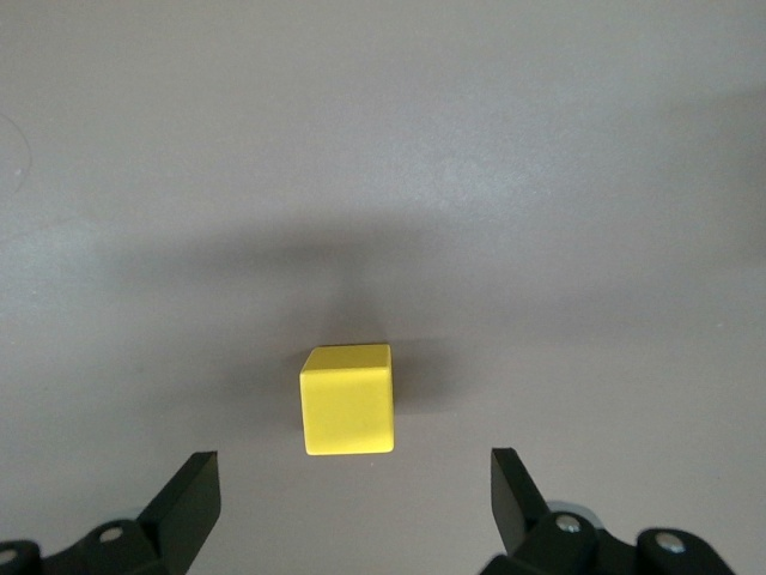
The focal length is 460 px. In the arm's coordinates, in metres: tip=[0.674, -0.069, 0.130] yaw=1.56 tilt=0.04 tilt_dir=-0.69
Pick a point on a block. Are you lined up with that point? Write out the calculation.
Block: at (348, 399)
Where the gripper would land: (368, 376)
Error right in the image ≈ -0.011 m
Error up in the image ≈ -0.013 m
Image right, in the arm's axes = (cos(yaw), sin(yaw)) = (cos(1.56), sin(1.56)) = (0.011, 1.000)
Image up, in the arm's axes = (-sin(yaw), cos(yaw)) = (-1.000, 0.011)
Move = error right × image right + error up × image up = -0.011 × (0.011, 1.000) + (-0.013) × (-1.000, 0.011) = (0.013, -0.011) m
New position = tip + move = (0.674, -0.069) + (0.013, -0.011) = (0.687, -0.080) m
Length of the move = √(0.013² + (-0.011)²) = 0.017 m
Lined up (within 0.02 m)? 0.017 < 0.02, so yes
